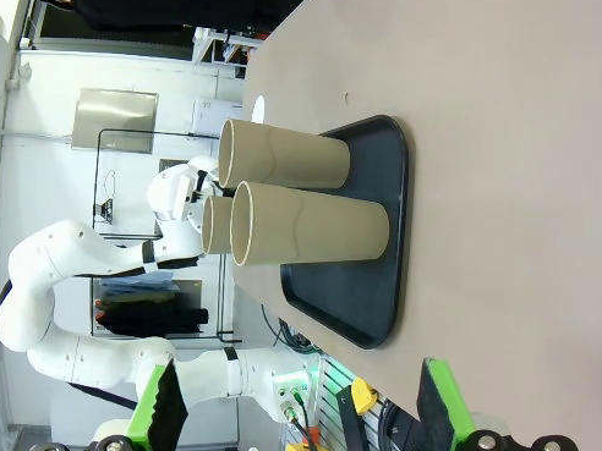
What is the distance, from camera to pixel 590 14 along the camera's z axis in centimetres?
24.2

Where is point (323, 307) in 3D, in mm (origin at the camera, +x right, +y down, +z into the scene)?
(32, 114, 615)

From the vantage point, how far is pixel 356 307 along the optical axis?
20.98 inches

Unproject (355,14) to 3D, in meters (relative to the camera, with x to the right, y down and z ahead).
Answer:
(0.077, -0.296, 0.571)

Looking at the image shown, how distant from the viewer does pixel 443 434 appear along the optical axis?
10.7 cm

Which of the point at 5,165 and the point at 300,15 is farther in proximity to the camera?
the point at 5,165

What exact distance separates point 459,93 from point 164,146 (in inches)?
160.12

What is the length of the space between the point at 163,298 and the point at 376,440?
3505 mm

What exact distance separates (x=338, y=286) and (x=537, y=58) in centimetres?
38.2

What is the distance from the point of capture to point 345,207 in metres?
0.464

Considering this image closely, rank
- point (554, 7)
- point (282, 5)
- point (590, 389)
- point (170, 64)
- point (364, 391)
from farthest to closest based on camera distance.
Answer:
point (170, 64), point (282, 5), point (364, 391), point (554, 7), point (590, 389)

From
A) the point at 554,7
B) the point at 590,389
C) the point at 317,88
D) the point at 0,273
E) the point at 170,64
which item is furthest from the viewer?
the point at 170,64

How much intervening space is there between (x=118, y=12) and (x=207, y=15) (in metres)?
0.493

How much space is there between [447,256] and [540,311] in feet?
0.381

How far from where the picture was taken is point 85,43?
3908mm

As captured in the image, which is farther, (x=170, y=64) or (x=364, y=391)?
(x=170, y=64)

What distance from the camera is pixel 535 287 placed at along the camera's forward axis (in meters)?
0.294

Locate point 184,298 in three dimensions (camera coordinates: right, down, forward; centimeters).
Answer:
(-108.6, 67.7, 399.6)

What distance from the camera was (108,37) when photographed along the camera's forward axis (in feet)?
13.061

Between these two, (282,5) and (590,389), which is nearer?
(590,389)

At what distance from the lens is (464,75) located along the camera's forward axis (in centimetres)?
37.4

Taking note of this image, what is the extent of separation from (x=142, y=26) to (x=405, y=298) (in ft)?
7.868

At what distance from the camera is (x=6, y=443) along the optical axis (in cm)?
352.0
